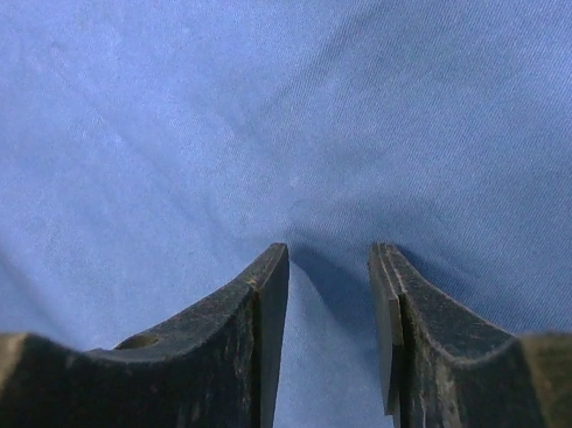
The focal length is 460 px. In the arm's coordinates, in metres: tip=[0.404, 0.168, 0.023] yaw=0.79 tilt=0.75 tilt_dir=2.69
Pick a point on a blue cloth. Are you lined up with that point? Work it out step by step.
Blue cloth: pixel (485, 93)
Spot straight below the gripper: (331, 250)
Gap right in the picture ≈ 0.045 m
Gap up in the picture ≈ 0.049 m
Picture right, in the arm's axes = (cos(yaw), sin(yaw)) = (cos(0.79), sin(0.79)) = (0.704, 0.710)
Picture up, in the arm's axes = (-sin(yaw), cos(yaw)) = (-0.710, 0.704)
Move = gap right × picture right + gap up × picture up = 0.045 × (0.704, 0.710) + 0.049 × (-0.710, 0.704) = (-0.003, 0.066) m
New position = tip + move = (0.404, 0.168) + (-0.003, 0.066) = (0.401, 0.234) m
Distance to move = √((-0.003)² + 0.066²) = 0.066 m
Lined up (within 0.02 m)? 0.066 ≥ 0.02, so no
